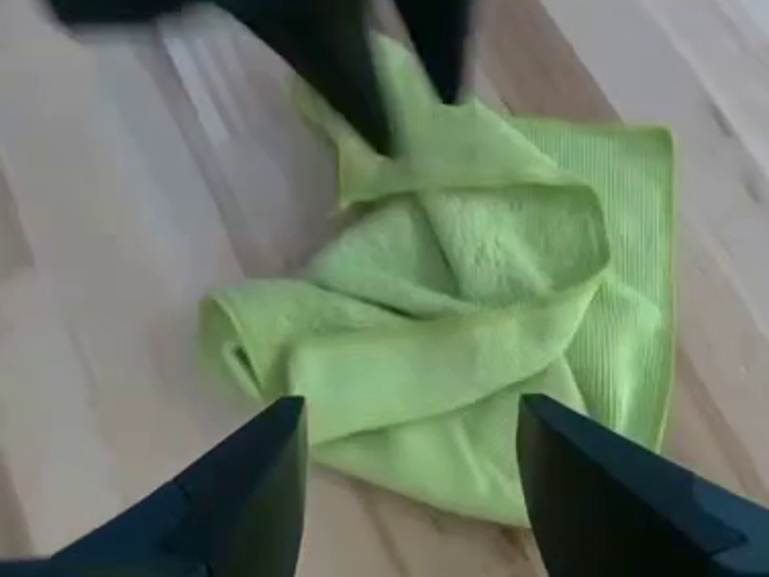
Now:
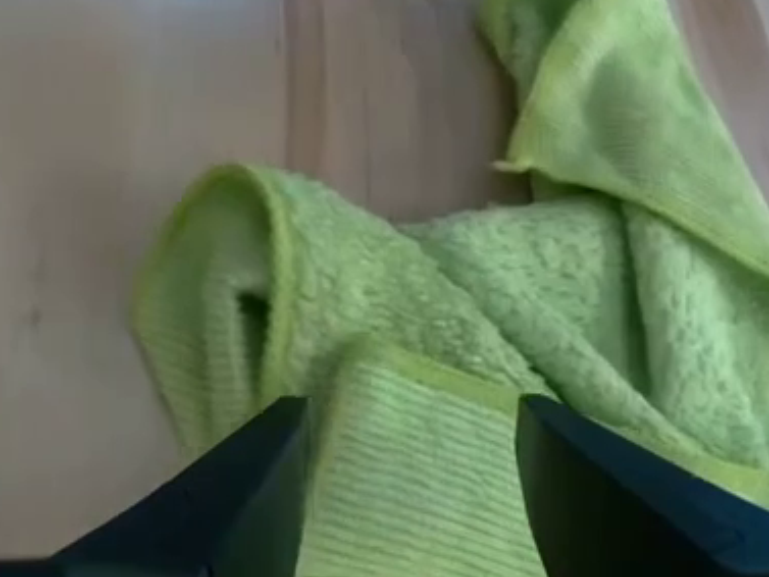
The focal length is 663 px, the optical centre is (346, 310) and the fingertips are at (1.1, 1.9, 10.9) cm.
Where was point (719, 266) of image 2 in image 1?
[484, 192]
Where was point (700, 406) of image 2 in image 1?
[486, 282]
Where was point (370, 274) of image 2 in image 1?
[286, 308]
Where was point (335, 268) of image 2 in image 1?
[268, 316]
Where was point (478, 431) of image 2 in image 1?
[363, 357]
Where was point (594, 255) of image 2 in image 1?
[407, 228]
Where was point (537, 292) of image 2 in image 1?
[378, 267]
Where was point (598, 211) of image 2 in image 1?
[402, 201]
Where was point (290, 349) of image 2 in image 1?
[261, 364]
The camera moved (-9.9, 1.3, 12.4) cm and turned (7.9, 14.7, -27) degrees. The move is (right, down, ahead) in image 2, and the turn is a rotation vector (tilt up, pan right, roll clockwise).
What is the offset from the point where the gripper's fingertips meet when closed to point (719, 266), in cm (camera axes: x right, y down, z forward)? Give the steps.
Match in image 1: (484, 192)
Lens distortion: small
Without the rotation = (484, 192) rotated by (-7.9, -14.7, 27) degrees = (333, 317)
Shift in x = 333 - 719 = -386 px
Pixels from centre = 333 - 346 = -13 px
Depth = (focal length * move right - pixels from centre * move ahead) / shift = (663 * (-9.9) - (-13) * 12.4) / (-386) = (-6563.7 - (-161.2)) / (-386) = -6402.5 / (-386) = 16.6 cm
Right of the camera = (x - centre x) * depth / focal length = (719 - 346) * 16.6 / 663 = 9.3 cm
Down from the camera = (y - centre y) * depth / focal length = (266 - 310) * 16.6 / 663 = -1.1 cm
From the fingertips = (right, down, depth) - fingertips = (9.3, -1.1, 16.6) - (1.1, 1.9, 10.9) = (8.2, -3.0, 5.7) cm
Between the fingers? no
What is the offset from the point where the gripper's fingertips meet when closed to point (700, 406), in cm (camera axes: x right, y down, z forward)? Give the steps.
Match in image 1: (486, 282)
Lens distortion: small
Without the rotation = (486, 282) rotated by (-7.9, -14.7, 27) degrees = (296, 397)
Shift in x = 296 - 700 = -404 px
Pixels from centre = 296 - 346 = -50 px
Depth = (focal length * move right - pixels from centre * move ahead) / shift = (663 * (-9.9) - (-50) * 12.4) / (-404) = (-6563.7 - (-620)) / (-404) = -5943.7 / (-404) = 14.7 cm
Right of the camera = (x - centre x) * depth / focal length = (700 - 346) * 14.7 / 663 = 7.8 cm
Down from the camera = (y - centre y) * depth / focal length = (406 - 310) * 14.7 / 663 = 2.1 cm
From the fingertips = (right, down, depth) - fingertips = (7.8, 2.1, 14.7) - (1.1, 1.9, 10.9) = (6.7, 0.2, 3.8) cm
Between the fingers? no
